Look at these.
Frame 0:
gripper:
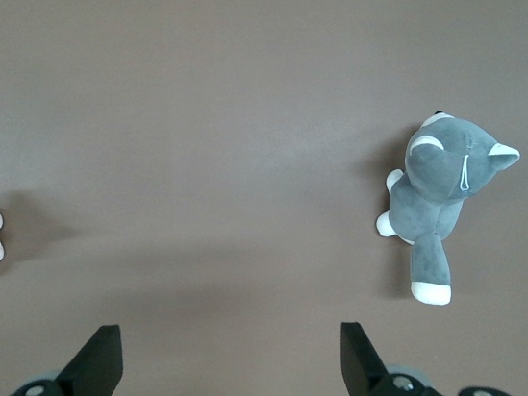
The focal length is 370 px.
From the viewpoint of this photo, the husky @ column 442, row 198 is 51 centimetres away.
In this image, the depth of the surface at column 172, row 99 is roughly 62 centimetres.
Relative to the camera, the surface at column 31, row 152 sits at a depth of 62 centimetres.
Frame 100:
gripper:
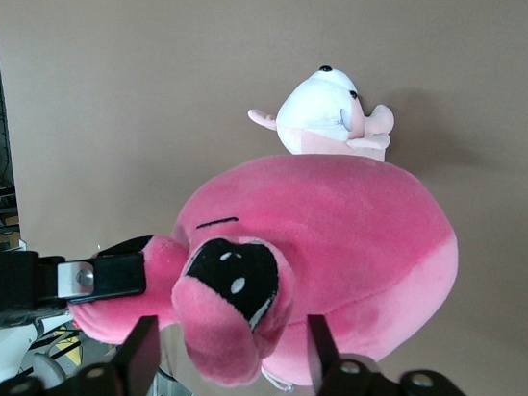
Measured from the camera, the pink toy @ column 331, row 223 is 19 centimetres away.
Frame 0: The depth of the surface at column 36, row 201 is 62 centimetres.
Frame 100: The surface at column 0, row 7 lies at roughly 118 centimetres from the camera.
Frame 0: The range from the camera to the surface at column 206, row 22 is 62 centimetres.
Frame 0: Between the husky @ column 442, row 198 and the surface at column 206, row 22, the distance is 46 centimetres.
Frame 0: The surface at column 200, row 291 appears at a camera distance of 63 centimetres.
